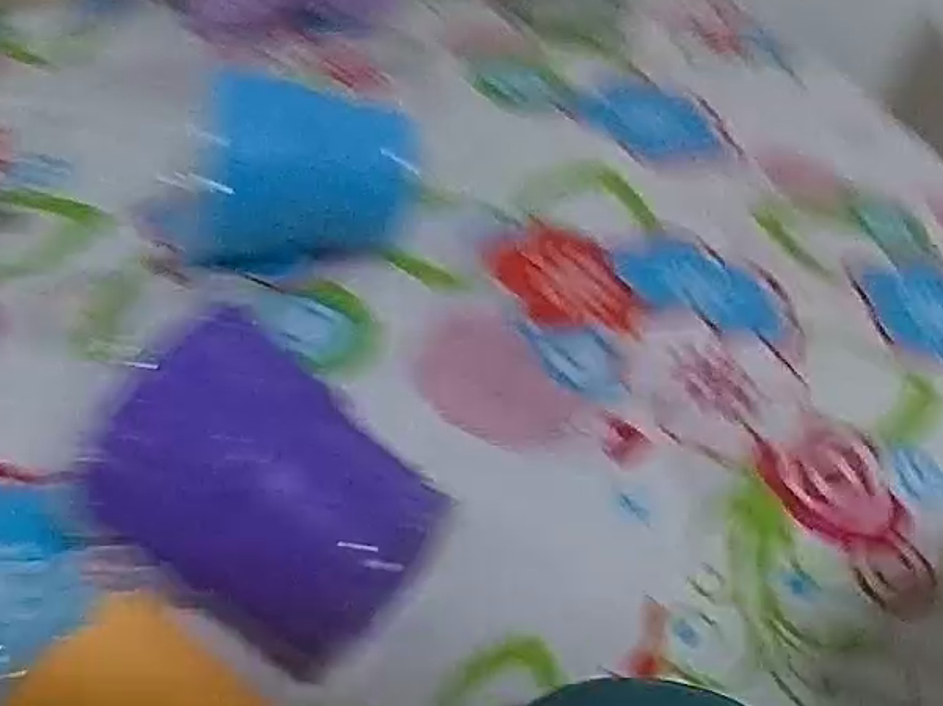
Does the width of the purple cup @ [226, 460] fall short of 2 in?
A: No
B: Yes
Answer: A: No
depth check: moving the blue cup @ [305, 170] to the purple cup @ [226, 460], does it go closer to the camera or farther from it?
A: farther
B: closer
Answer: B: closer
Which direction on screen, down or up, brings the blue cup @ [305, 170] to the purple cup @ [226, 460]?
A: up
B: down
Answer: B: down
